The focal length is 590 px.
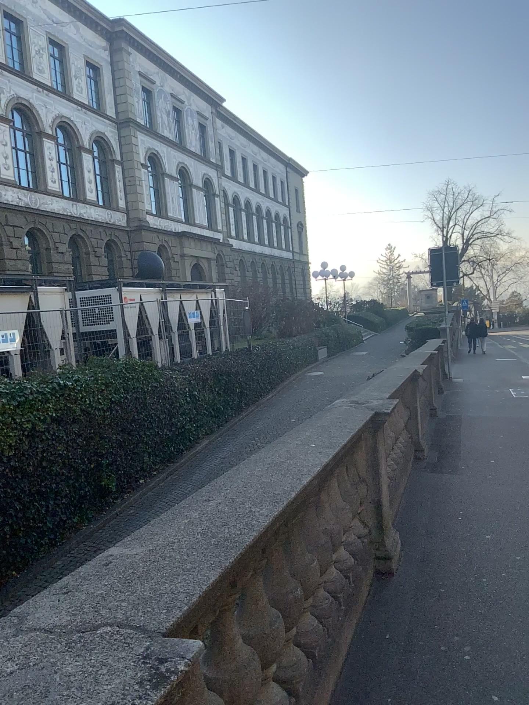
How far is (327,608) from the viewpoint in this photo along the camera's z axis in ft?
8.82

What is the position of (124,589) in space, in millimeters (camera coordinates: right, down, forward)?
(-277, 487, 1166)

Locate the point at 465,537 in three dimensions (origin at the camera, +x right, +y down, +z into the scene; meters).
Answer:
(1.46, 1.38, 4.22)

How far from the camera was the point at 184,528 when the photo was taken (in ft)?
4.93

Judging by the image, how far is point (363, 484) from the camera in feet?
12.5

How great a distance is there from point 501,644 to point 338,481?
109 centimetres

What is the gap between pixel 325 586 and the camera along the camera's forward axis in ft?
8.99

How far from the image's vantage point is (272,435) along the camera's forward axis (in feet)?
9.69

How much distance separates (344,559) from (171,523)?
70.3 inches

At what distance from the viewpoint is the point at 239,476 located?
204 centimetres

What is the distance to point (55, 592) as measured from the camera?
1167mm

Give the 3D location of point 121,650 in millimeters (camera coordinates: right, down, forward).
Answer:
(-234, 503, 965)

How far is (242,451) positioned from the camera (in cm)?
255

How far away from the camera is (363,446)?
12.3 feet

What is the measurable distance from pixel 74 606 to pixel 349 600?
2.27 m
